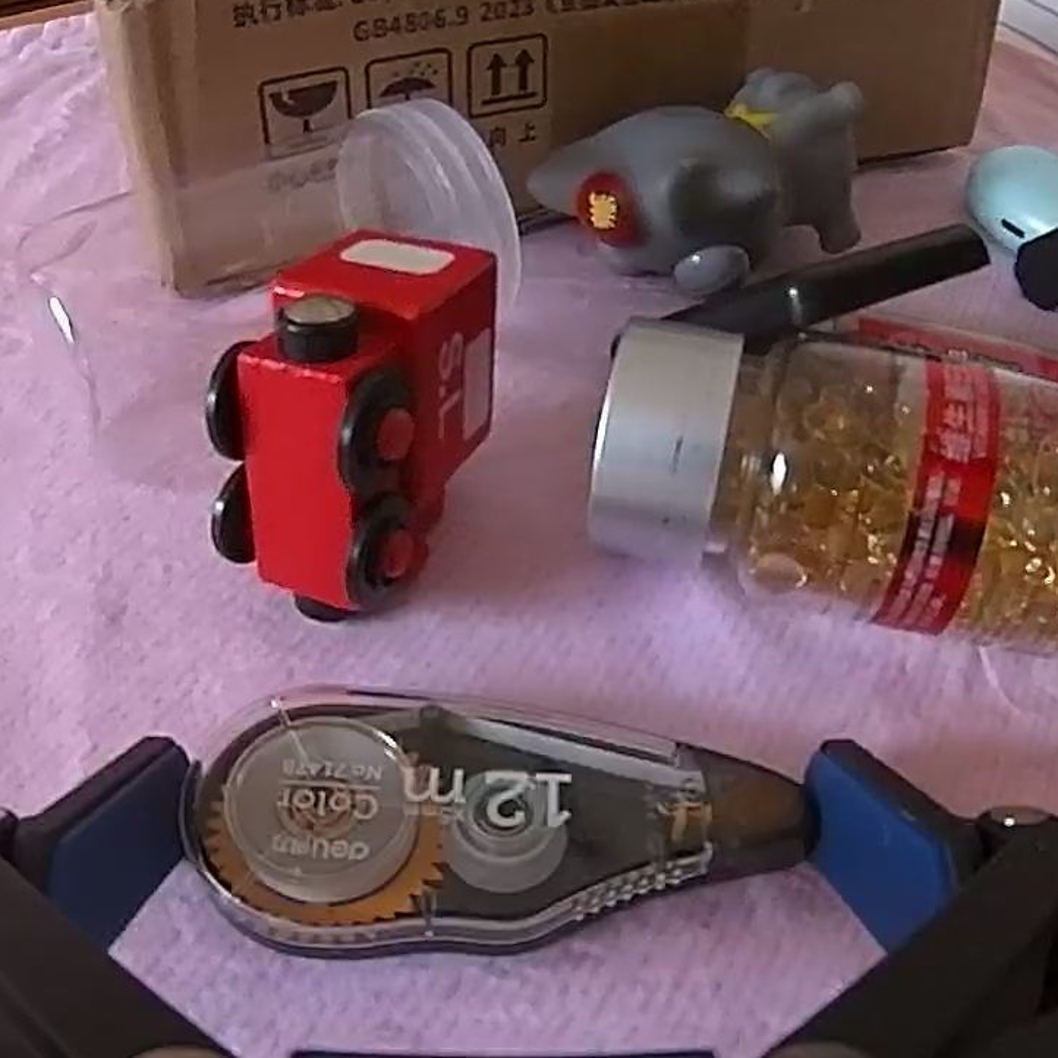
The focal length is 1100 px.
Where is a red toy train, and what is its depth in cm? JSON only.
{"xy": [346, 421], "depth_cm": 14.9}
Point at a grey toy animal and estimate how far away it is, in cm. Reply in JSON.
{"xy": [687, 197], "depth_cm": 21.5}
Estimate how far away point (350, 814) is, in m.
0.13
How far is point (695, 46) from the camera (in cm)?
25.2
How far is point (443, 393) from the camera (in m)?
0.17
